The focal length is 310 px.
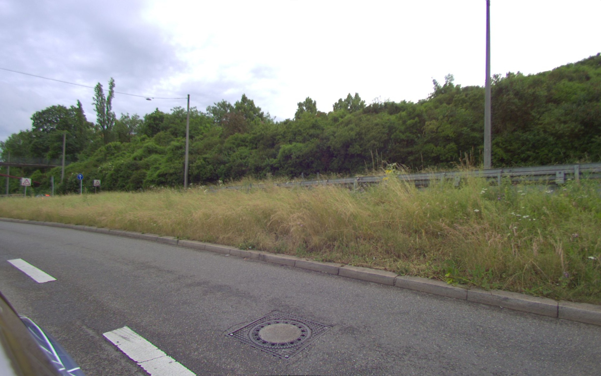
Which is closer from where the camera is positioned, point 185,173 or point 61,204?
point 61,204

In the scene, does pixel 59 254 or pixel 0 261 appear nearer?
pixel 0 261

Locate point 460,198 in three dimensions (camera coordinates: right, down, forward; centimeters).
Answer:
(336, 23, 636)

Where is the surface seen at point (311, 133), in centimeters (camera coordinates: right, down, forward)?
(165, -539, 3228)

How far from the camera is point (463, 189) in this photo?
670 cm

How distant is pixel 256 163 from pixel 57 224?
19140 mm

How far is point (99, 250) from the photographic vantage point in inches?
323

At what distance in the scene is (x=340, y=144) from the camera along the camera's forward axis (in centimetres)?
2547

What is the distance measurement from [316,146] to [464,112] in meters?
11.9

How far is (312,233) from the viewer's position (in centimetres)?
710

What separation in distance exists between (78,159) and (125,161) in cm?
2293

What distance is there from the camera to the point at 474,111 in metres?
22.2

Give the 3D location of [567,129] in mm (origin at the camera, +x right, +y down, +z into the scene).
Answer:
(14923, -3083, 17152)

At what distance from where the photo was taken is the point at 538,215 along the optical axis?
5.27 metres

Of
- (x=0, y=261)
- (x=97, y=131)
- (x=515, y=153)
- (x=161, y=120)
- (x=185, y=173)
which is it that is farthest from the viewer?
(x=161, y=120)

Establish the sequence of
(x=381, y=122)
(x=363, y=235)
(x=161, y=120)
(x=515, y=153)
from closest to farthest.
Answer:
(x=363, y=235) < (x=515, y=153) < (x=381, y=122) < (x=161, y=120)

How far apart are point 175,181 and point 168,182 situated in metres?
1.16

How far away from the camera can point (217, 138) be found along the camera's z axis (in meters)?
44.2

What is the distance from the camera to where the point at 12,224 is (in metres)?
16.7

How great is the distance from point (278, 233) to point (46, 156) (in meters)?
86.5

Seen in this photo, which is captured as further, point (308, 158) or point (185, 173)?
point (185, 173)

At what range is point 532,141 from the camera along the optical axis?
60.4ft

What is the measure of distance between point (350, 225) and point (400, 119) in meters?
24.8
